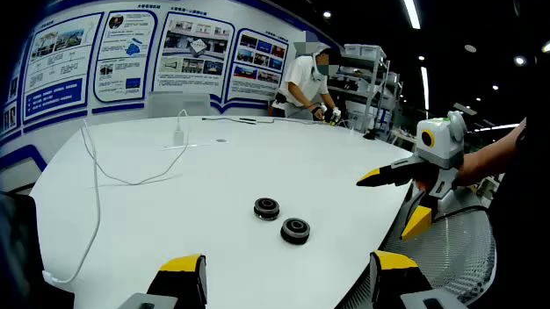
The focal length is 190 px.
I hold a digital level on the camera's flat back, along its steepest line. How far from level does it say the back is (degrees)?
72°.
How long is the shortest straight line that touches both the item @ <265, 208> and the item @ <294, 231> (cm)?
2.7 cm.
